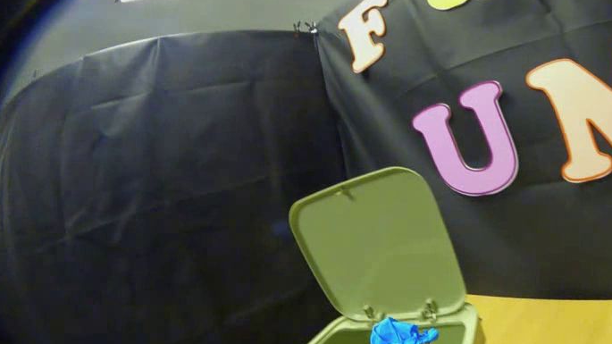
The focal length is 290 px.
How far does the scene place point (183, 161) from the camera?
3.219ft

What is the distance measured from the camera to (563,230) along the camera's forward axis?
0.47 meters

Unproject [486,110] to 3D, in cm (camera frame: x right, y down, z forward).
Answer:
(43.0, -20.3, 63.3)

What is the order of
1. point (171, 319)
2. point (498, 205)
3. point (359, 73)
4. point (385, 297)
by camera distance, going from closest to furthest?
point (385, 297)
point (498, 205)
point (171, 319)
point (359, 73)

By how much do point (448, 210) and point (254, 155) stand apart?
0.66m

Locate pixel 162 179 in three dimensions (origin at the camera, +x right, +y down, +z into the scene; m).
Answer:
(-0.521, -0.007, 0.962)

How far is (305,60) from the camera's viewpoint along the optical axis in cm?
114.8

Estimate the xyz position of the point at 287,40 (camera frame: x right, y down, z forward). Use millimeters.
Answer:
(-128, -638, 1152)

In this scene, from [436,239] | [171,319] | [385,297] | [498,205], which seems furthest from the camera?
[171,319]

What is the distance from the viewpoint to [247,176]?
0.98 m

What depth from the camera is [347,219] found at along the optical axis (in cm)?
30.6

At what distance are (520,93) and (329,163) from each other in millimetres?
688

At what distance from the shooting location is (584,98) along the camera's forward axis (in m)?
0.40

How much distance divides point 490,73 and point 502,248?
53.9 cm

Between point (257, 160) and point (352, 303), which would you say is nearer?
point (352, 303)

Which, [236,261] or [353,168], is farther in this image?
[353,168]

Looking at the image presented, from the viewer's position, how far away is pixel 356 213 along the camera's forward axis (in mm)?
301

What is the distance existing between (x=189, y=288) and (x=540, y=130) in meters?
1.13

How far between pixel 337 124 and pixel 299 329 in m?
0.85

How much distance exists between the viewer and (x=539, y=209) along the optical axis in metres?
0.52

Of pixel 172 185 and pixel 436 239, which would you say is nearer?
pixel 436 239

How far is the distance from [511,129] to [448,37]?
367mm

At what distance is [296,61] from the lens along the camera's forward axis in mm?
1137
